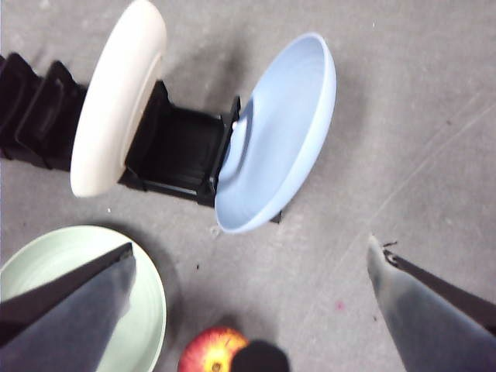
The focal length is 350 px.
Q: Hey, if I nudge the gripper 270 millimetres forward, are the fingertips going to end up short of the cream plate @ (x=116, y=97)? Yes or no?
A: No
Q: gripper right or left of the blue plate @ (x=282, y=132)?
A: Left
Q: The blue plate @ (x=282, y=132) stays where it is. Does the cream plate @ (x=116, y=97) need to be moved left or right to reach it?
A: Right
